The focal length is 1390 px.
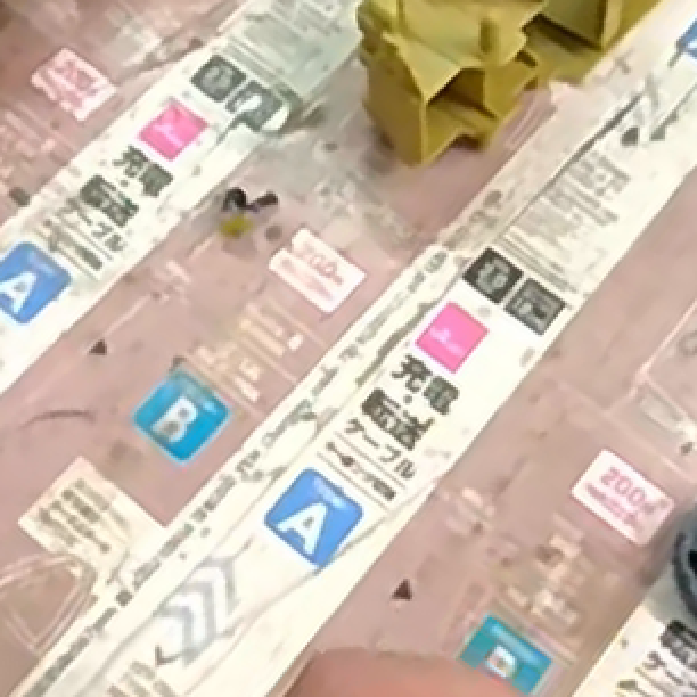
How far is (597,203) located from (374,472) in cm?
10.4

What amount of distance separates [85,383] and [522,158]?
0.140 m

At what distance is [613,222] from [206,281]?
0.117 metres

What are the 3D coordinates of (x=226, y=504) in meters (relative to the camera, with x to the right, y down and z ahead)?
(-0.031, 0.040, 0.359)

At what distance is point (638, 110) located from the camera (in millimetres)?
408

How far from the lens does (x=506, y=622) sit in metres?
0.352

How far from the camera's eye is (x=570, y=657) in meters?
0.349

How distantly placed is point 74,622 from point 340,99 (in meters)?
0.169

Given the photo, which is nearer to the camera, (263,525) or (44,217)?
(263,525)

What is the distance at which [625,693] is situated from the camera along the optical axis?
1.140ft

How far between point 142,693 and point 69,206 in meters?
0.139

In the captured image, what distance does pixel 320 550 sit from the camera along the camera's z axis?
35.6cm

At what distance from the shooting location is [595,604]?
35.5 centimetres

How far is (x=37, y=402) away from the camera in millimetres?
370

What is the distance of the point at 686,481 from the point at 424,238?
0.097 m

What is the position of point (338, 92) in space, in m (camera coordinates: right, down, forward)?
(-0.003, -0.076, 0.410)

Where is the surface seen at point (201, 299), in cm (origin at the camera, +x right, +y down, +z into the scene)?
(-4.0, -1.3, 38.1)

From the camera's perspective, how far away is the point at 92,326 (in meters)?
0.379

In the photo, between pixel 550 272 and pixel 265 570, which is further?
pixel 550 272

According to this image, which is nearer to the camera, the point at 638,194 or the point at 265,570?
the point at 265,570

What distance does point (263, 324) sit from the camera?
379 millimetres
